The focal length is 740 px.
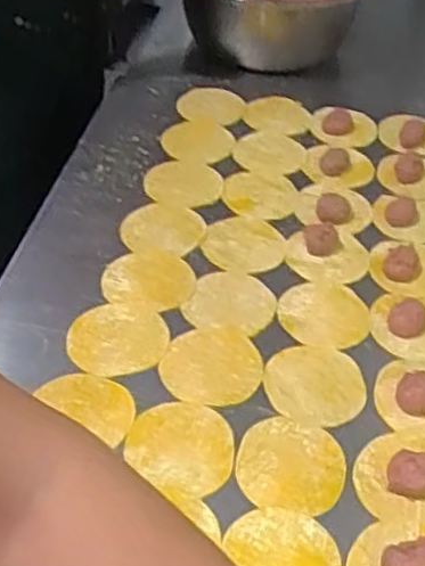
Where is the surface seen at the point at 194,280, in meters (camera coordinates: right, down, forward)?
(-0.017, -0.002, 0.701)

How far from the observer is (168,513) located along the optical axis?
29.7cm

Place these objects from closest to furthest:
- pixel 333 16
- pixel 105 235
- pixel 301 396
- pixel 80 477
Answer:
1. pixel 80 477
2. pixel 301 396
3. pixel 105 235
4. pixel 333 16

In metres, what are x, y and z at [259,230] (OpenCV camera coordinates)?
(0.048, -0.054, 0.755)

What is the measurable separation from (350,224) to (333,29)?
0.41 meters

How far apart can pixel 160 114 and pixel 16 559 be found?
0.69m

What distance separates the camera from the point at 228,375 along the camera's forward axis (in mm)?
614

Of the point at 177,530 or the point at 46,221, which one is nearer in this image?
the point at 177,530

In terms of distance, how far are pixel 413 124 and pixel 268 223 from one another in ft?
0.84

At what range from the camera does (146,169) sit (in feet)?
2.70

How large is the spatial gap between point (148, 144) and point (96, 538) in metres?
0.63

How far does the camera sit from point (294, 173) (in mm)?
822

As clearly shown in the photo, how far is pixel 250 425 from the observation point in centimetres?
58.5

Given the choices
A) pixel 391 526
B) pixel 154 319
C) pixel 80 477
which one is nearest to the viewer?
pixel 80 477

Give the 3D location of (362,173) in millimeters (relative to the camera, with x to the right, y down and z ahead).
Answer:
(171, -124, 826)

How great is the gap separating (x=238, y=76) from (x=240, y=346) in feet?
1.61

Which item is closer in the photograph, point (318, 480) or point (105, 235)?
point (318, 480)

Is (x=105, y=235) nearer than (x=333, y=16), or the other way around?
(x=105, y=235)

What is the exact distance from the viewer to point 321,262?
71.5 cm

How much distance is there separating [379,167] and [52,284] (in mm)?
395

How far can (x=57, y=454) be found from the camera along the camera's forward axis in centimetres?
27.8

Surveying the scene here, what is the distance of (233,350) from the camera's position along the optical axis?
63.5 cm

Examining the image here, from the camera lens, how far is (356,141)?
2.864ft
